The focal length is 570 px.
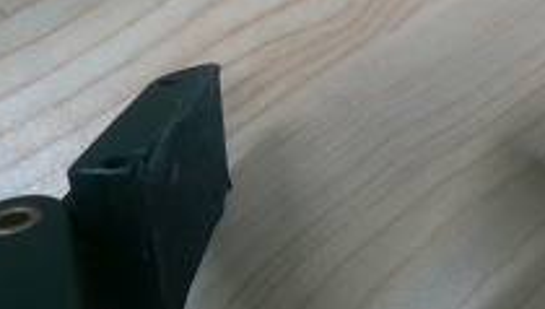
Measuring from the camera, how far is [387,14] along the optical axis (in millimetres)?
118

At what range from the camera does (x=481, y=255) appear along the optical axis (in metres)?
0.096

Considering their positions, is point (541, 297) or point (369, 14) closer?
point (541, 297)

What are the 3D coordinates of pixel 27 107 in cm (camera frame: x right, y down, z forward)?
(-4.8, -0.9, 11.9)

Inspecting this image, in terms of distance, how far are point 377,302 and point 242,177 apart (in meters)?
0.033

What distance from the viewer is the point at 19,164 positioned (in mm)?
114

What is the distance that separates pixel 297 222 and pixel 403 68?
3.8cm

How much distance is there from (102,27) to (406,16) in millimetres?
65

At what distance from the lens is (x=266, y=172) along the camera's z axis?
10.7 centimetres

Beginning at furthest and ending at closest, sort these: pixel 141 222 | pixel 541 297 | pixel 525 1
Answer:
pixel 525 1
pixel 541 297
pixel 141 222

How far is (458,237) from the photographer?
3.85 inches

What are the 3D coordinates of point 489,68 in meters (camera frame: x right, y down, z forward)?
(0.044, -0.018, 0.110)

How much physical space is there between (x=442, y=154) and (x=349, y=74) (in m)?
0.025

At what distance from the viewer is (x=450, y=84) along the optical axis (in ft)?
0.359

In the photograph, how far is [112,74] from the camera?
12.0 cm

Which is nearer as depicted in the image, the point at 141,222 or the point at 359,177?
the point at 141,222

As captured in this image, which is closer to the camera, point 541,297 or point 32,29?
point 541,297

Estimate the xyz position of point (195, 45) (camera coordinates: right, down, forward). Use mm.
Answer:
(-16, -23, 120)

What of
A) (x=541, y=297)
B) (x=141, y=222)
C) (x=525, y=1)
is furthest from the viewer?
(x=525, y=1)

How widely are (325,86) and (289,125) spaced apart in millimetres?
11

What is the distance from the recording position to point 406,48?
114mm

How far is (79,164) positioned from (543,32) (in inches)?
3.69

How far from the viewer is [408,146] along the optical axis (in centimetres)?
10.5
